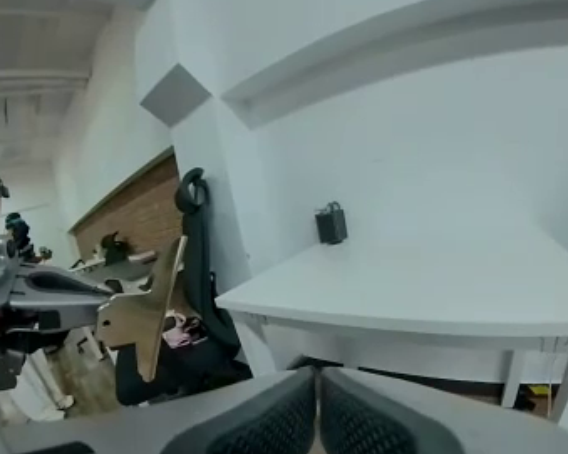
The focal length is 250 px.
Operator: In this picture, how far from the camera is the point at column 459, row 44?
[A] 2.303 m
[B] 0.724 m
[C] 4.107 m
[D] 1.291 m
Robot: [B]
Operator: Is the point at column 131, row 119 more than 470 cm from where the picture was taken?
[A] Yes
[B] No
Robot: [B]
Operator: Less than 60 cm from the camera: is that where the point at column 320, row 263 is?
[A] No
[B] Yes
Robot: [A]
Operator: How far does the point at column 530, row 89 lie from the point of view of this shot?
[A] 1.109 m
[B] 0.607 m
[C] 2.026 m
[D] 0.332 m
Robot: [B]
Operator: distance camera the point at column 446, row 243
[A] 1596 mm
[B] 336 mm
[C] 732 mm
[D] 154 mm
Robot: [C]
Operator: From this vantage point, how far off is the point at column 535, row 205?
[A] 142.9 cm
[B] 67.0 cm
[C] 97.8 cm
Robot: [B]
